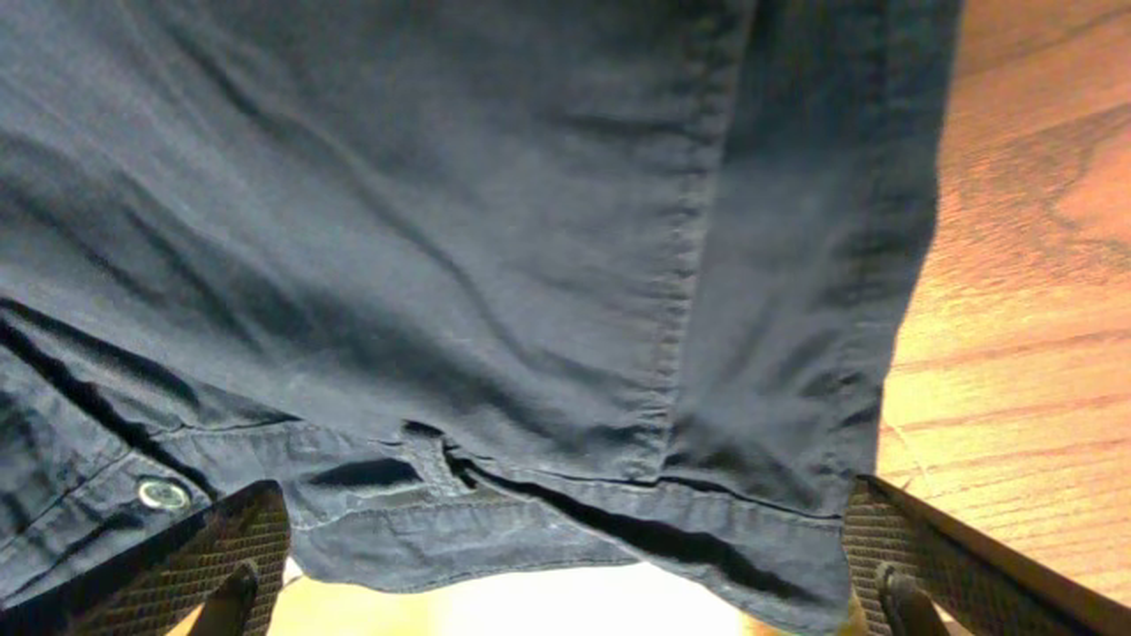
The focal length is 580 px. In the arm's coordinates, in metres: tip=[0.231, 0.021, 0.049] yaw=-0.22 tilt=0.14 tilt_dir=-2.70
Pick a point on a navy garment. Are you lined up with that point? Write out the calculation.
Navy garment: pixel (462, 262)
Where the gripper would land: (588, 333)
Error right in the picture ≈ -0.033 m
Error up in the picture ≈ 0.017 m
Picture right, in the arm's axes = (cos(yaw), sin(yaw)) = (cos(-0.22), sin(-0.22)) = (0.976, -0.218)
Picture up, in the arm's axes = (-sin(yaw), cos(yaw)) = (0.218, 0.976)
Move = error right · picture right + error up · picture up = -0.033 · (0.976, -0.218) + 0.017 · (0.218, 0.976) = (-0.029, 0.024) m
Target = tip + move = (0.231, 0.021) + (-0.029, 0.024) = (0.202, 0.045) m
Distance to move = √((-0.029)² + 0.024²) = 0.038 m
Lined up (within 0.02 m)? 0.038 ≥ 0.02, so no
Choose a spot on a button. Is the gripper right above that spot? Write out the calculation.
Button: pixel (163, 495)
Where the gripper would land: (588, 333)
Error right in the picture ≈ -0.153 m
Error up in the picture ≈ -0.084 m
Picture right, in the arm's axes = (cos(yaw), sin(yaw)) = (cos(-0.22), sin(-0.22)) = (0.976, -0.218)
Picture up, in the arm's axes = (-sin(yaw), cos(yaw)) = (0.218, 0.976)
Move = error right · picture right + error up · picture up = -0.153 · (0.976, -0.218) + (-0.084) · (0.218, 0.976) = (-0.168, -0.049) m
Target = tip + move = (0.231, 0.021) + (-0.168, -0.049) = (0.063, -0.028) m
Distance to move = √((-0.168)² + (-0.049)²) = 0.175 m
Lined up (within 0.02 m)? 0.175 ≥ 0.02, so no
